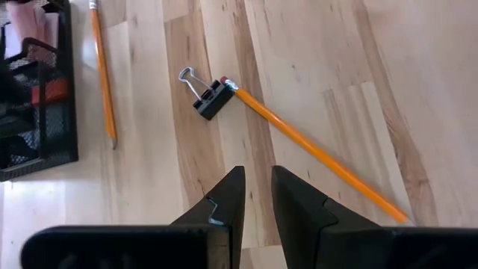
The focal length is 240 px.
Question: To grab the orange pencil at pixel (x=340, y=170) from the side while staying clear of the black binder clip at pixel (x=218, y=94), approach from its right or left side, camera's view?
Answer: Right

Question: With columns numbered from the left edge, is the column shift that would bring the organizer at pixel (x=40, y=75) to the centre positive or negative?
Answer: Positive

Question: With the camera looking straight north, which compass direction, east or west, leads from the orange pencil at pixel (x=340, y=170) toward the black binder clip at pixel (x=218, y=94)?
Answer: West

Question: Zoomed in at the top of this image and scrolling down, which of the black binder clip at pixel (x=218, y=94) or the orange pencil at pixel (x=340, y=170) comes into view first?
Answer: The black binder clip

